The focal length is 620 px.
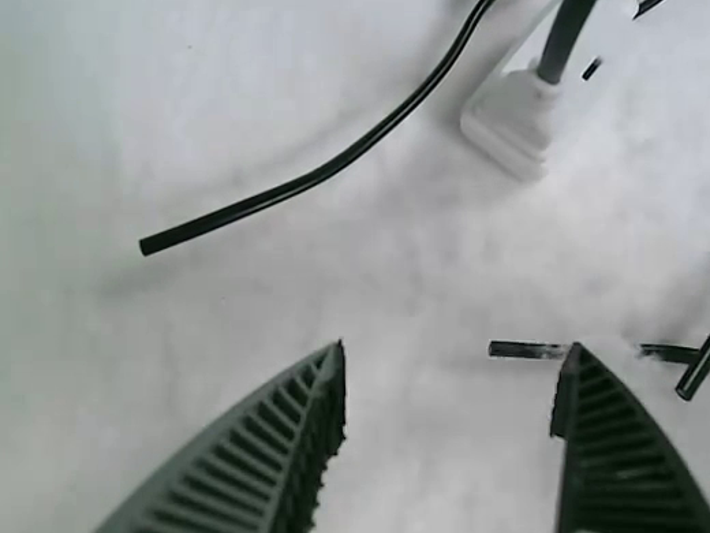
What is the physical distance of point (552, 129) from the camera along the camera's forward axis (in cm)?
14.9

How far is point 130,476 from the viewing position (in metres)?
0.169

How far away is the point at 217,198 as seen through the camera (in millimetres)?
179

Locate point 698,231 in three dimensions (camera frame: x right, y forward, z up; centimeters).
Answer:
(9.9, 17.4, 1.0)

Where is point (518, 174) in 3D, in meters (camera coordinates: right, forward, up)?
(0.047, 0.176, 0.027)

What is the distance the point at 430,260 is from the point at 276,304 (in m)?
0.045

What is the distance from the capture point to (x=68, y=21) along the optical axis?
0.621ft

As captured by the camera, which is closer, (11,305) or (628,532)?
(628,532)

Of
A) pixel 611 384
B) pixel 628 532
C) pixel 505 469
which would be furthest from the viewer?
pixel 505 469

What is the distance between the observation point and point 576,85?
153mm

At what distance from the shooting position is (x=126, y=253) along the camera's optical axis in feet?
0.583

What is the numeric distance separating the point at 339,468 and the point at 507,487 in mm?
46

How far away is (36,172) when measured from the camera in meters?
0.182

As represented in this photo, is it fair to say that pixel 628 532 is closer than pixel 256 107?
Yes

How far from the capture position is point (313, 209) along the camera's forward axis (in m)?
0.178

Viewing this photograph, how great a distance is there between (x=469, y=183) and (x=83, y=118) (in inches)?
4.51

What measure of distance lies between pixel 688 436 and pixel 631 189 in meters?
0.071

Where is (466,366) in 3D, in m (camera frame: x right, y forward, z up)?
(0.031, 0.171, -0.028)

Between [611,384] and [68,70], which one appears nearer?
[611,384]

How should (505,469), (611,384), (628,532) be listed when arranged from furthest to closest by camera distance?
(505,469) > (611,384) > (628,532)

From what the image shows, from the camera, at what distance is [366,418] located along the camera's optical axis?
6.66 inches

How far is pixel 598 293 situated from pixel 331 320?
7.6cm

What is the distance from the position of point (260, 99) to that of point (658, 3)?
0.412 feet
